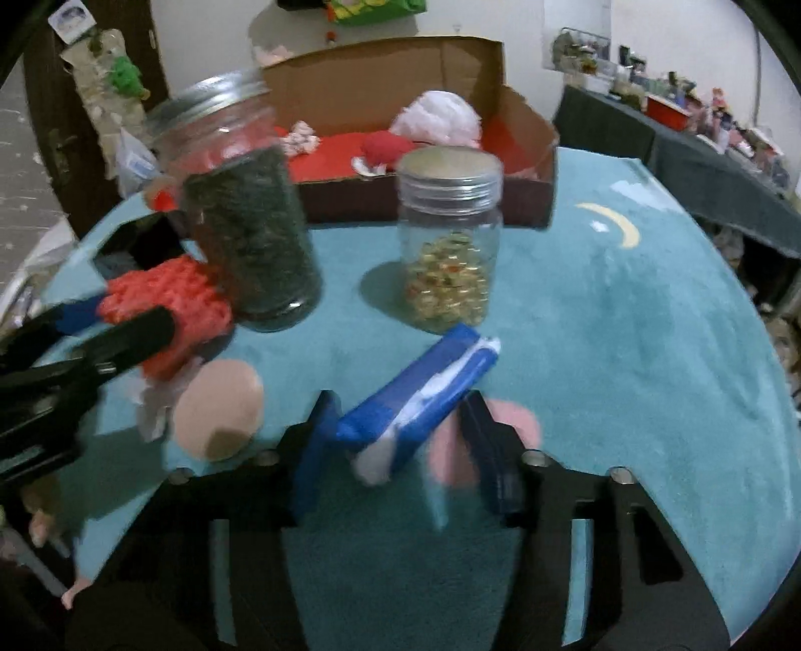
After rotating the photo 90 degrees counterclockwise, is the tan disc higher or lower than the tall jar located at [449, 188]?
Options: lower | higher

lower

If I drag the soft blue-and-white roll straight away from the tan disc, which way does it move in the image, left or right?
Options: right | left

right

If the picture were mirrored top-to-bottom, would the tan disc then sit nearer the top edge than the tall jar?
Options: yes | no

yes

